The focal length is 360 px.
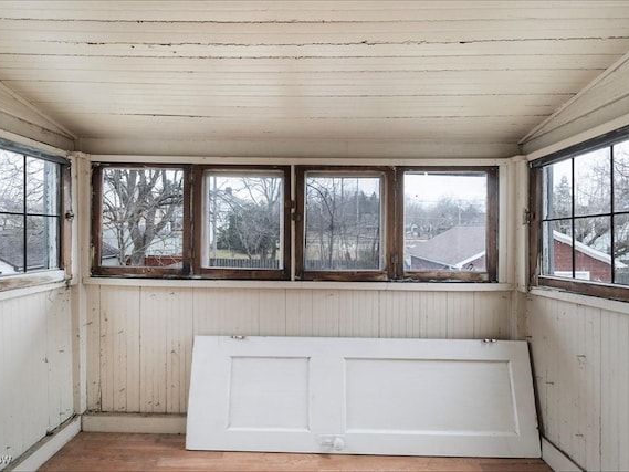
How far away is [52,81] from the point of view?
66.6 inches

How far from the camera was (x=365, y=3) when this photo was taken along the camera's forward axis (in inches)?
51.1

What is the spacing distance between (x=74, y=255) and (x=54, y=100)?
2.93 ft

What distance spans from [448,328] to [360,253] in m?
0.70

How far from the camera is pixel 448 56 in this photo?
1.55 m

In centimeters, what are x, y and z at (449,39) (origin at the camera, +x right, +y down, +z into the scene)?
(53, -78, 146)

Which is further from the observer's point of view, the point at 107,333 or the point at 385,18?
the point at 107,333

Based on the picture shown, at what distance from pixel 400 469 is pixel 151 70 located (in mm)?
2325

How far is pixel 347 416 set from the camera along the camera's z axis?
2.07 meters

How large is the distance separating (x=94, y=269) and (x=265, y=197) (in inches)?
45.8

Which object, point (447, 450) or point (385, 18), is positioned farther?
point (447, 450)

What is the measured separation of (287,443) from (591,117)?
7.47 feet

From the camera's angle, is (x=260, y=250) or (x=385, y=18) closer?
(x=385, y=18)

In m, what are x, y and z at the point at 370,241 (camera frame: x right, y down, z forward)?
(0.35, 0.03, 2.29)

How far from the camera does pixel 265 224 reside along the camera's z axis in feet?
7.48

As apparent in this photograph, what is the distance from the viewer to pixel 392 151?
7.43 ft

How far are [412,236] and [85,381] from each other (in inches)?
88.5

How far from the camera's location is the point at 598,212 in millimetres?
1770

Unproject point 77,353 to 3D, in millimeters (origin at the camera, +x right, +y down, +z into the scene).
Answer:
(-1461, 723, 2203)

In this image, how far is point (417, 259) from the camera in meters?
2.28

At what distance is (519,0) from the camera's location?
130 centimetres
